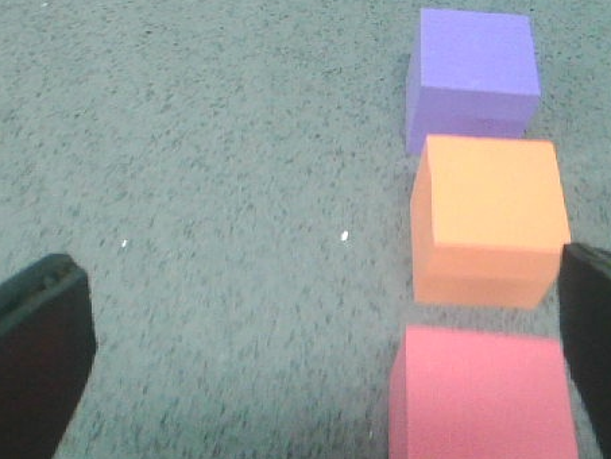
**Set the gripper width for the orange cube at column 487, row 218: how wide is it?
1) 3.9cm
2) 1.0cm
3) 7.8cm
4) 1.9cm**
3

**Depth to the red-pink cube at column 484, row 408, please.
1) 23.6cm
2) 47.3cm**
1

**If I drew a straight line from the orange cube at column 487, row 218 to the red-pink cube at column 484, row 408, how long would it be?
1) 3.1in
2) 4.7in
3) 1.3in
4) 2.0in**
1

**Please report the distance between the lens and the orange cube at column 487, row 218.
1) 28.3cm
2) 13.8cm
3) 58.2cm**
1

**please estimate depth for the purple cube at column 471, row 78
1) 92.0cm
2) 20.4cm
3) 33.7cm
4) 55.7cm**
3

